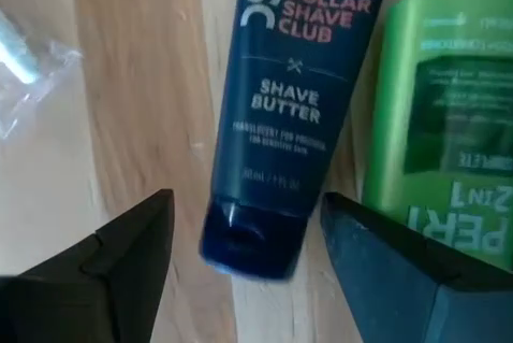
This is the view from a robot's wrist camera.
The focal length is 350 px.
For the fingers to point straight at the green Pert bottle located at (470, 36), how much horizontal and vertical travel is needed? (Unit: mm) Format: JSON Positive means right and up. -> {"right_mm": 49, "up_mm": 54}
